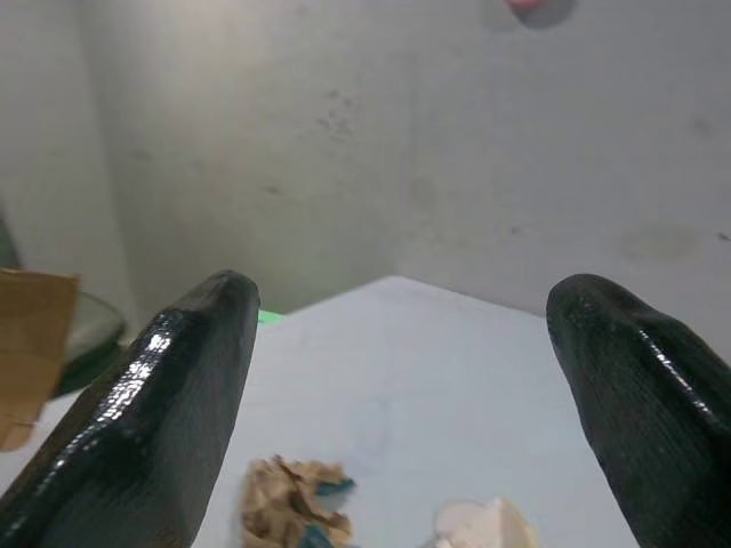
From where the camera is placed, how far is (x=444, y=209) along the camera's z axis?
2.713 feet

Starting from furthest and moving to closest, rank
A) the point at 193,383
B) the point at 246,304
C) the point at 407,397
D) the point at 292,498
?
the point at 407,397
the point at 292,498
the point at 246,304
the point at 193,383

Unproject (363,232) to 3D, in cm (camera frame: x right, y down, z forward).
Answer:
(0.3, -6.9, 91.2)

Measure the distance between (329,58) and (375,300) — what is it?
1.528 ft

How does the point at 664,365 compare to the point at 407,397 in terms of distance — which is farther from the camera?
the point at 407,397

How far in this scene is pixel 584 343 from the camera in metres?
0.086

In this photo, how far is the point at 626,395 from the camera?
7.3 centimetres

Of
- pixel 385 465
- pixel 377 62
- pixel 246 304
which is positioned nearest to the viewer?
pixel 246 304

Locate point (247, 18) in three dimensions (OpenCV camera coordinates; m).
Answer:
(-0.244, -0.530, 0.988)

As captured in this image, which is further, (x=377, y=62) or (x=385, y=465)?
(x=377, y=62)

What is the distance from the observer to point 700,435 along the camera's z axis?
59 mm

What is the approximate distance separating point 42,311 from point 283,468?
0.581 feet

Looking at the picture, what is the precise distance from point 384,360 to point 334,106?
0.540 m

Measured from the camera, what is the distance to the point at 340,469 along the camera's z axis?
0.362 metres

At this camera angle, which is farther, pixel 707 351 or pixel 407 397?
pixel 407 397

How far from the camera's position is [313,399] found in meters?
0.484

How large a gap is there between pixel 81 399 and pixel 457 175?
2.613 feet

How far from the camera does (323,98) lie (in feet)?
2.966

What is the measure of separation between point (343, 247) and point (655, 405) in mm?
891

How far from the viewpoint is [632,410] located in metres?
0.072

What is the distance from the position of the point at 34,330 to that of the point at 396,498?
0.272 m

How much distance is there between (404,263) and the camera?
2.878ft

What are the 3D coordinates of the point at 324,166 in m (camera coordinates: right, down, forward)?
(-0.075, -0.204, 0.937)
